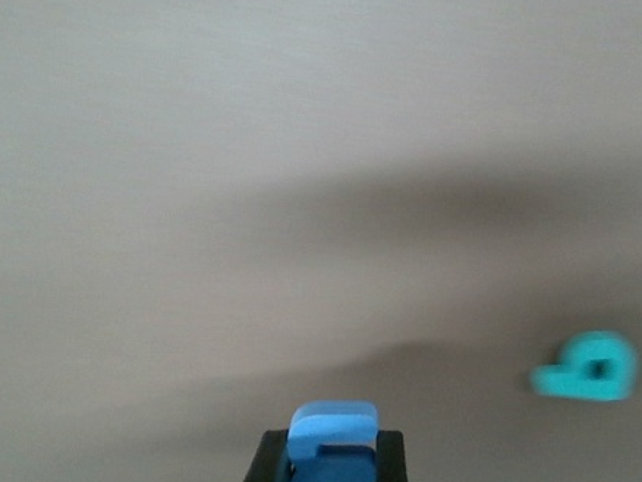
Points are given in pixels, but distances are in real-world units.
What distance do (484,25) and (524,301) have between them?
0.10 m

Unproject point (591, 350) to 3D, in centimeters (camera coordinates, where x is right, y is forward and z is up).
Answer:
(10.2, 20.5, -4.1)

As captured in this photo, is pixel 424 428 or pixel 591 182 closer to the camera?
pixel 591 182

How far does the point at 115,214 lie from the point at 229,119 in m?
0.06

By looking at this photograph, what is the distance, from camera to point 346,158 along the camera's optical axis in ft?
0.68

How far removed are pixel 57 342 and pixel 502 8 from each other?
211 mm

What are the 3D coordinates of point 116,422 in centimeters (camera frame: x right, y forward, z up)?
(-8.4, 24.0, -7.5)

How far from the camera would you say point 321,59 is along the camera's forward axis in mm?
200

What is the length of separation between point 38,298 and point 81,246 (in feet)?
0.09

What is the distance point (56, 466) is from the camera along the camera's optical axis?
9.76 inches

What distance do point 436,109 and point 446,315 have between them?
0.254 feet

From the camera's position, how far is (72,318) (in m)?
0.23

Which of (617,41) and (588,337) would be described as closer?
(617,41)

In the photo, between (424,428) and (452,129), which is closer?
(452,129)

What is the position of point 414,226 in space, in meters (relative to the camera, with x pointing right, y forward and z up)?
(0.035, 0.209, 0.005)

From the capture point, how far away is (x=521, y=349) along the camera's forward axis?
21.5cm

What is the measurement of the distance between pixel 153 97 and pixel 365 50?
0.256ft

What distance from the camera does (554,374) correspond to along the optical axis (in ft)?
0.69

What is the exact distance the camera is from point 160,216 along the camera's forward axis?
21.9cm

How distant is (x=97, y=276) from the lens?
0.23m

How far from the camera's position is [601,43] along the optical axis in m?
0.19
